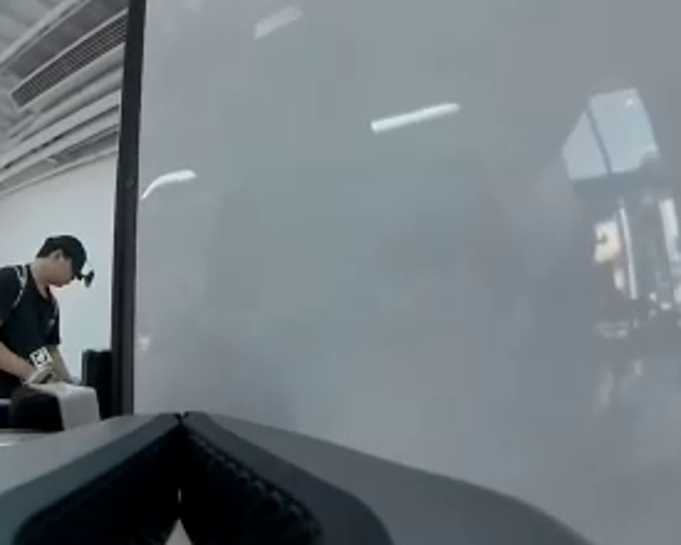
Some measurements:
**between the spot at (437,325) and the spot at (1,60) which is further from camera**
spot at (1,60)

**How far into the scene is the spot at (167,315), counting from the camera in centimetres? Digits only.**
20.6

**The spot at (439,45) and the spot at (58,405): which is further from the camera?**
spot at (439,45)

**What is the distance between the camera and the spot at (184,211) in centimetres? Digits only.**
20.9

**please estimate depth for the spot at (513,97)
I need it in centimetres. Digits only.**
17.4

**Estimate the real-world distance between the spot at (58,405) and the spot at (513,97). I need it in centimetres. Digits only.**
25.0

